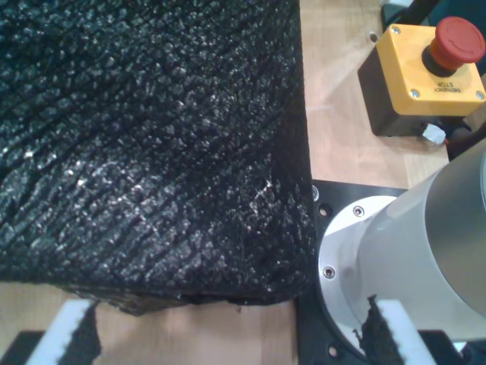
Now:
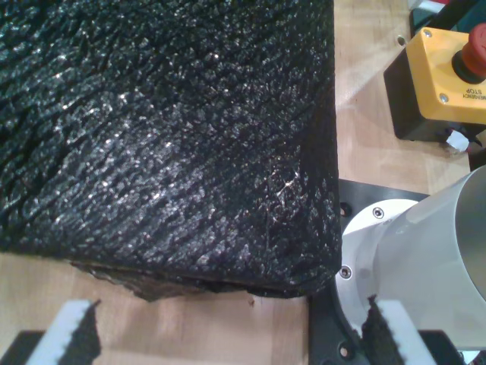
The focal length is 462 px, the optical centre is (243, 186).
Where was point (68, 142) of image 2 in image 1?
[39, 167]
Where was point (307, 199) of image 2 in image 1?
[281, 206]
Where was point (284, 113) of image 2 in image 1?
[253, 122]
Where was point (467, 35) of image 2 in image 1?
[434, 29]
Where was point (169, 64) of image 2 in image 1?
[136, 81]
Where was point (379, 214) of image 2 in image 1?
[359, 212]
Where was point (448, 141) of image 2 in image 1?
[424, 134]
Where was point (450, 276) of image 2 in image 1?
[424, 272]
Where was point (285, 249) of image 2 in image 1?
[260, 258]
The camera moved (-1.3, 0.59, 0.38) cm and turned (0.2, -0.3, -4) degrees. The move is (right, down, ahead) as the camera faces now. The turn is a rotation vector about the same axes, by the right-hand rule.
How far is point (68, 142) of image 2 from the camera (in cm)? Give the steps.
Same point in image 1: (39, 167)
Lens distortion: small
Without the rotation = (39, 167) rotated by (-0.2, 0.3, 4) degrees = (44, 155)
Shift in x = 44 − 68 = -24 px
Pixels from centre = 44 − 243 = -199 px
Depth = (focal length × move right − pixels from centre × move ahead) ÷ shift = (462 × (-1.3) − (-199) × 0.38) ÷ (-24) = (-600.6 − (-75.62)) ÷ (-24) = -524.98 ÷ (-24) = 21.9 cm
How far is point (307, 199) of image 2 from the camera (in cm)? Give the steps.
Same point in image 1: (281, 206)
Lens distortion: small
Without the rotation = (281, 206) rotated by (-0.2, 0.3, 4) degrees = (282, 210)
Shift in x = 282 − 307 = -25 px
Pixels from centre = 282 − 243 = 39 px
Depth = (focal length × move right − pixels from centre × move ahead) ÷ shift = (462 × (-1.3) − 39 × 0.38) ÷ (-25) = (-600.6 − 14.82) ÷ (-25) = -615.42 ÷ (-25) = 24.6 cm
